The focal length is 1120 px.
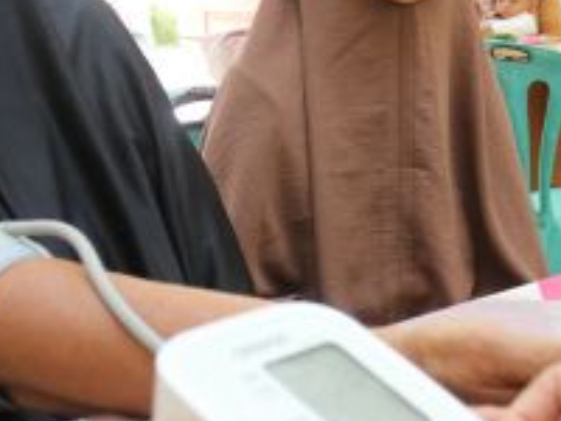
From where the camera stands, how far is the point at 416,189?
1375 mm

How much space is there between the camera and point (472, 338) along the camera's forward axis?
0.64m

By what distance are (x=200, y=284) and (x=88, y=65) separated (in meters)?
0.25

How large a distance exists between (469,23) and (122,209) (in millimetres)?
640

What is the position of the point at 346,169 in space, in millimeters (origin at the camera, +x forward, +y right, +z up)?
(1363, 82, 50)

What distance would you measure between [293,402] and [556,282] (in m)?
0.54

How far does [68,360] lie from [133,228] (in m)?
0.39

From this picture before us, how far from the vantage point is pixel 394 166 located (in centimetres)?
138

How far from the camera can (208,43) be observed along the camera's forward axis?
371cm

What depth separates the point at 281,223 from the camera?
1.36m

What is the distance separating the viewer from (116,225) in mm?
1050

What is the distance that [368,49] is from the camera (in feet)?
4.55

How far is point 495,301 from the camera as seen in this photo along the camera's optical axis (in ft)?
3.04

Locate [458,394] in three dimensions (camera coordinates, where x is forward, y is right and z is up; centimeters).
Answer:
(64, 10, -11)

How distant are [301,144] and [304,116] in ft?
0.12

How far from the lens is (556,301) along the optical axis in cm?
92

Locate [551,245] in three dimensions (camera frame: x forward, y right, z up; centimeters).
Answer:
(201, 49, -6)
